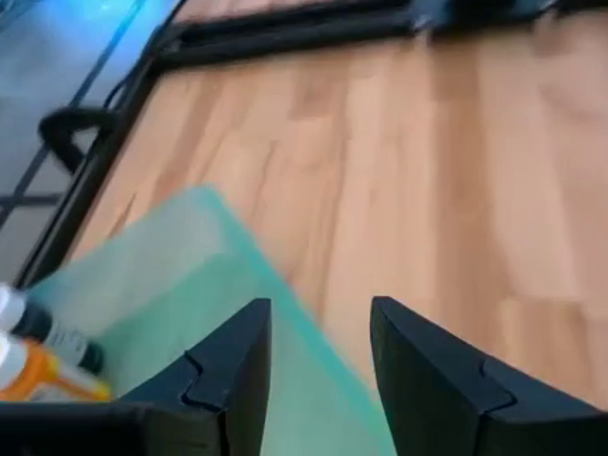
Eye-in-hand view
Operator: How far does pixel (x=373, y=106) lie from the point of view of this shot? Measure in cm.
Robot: 42.4 cm
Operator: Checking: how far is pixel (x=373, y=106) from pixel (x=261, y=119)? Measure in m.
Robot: 0.109 m
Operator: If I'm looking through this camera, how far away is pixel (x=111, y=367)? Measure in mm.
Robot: 322 mm
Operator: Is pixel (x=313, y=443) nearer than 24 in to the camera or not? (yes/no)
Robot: yes
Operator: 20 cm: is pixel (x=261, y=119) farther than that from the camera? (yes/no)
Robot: yes
